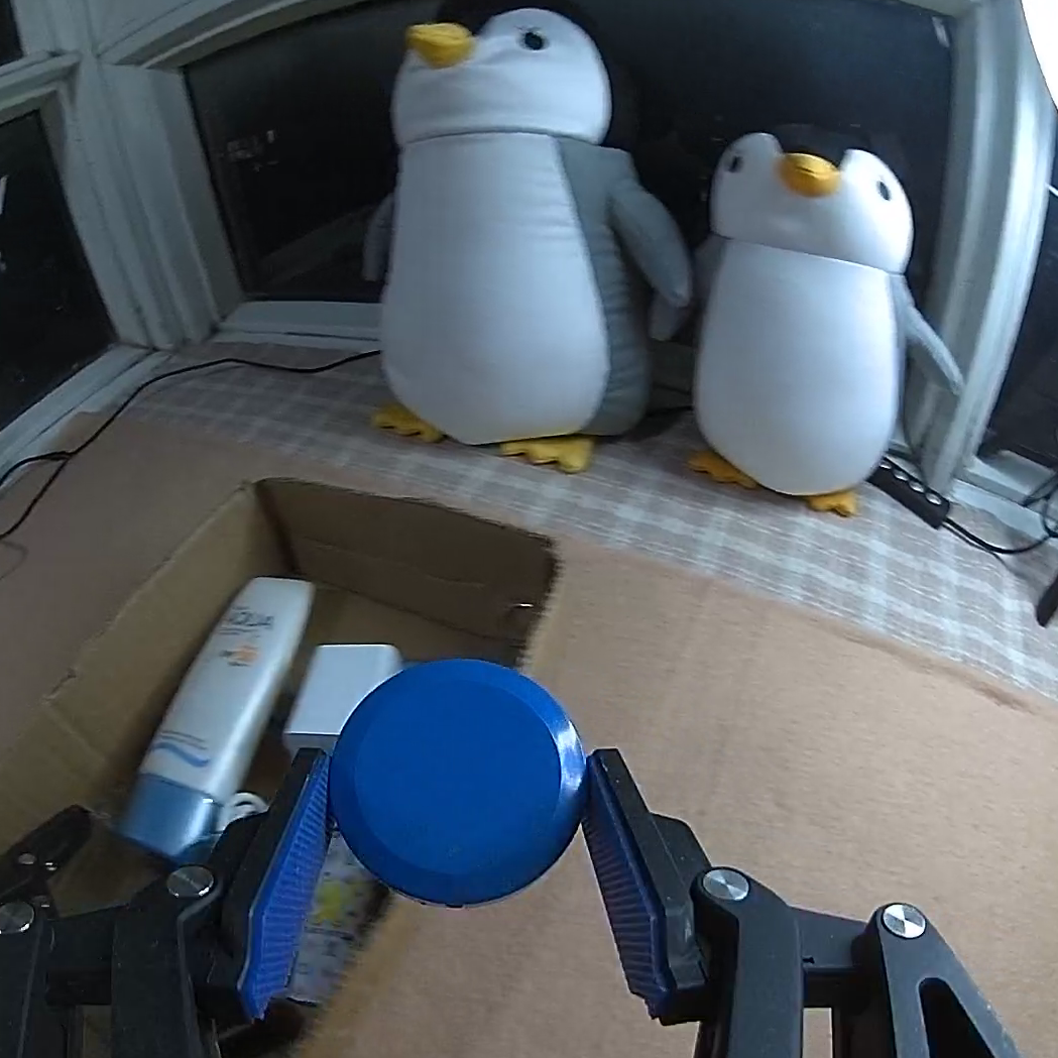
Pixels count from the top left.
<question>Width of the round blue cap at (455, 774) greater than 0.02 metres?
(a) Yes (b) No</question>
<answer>a</answer>
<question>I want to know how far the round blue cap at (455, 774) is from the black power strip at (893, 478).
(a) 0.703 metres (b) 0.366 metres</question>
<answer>b</answer>
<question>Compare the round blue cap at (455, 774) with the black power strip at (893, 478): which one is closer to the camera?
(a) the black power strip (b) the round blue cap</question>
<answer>b</answer>
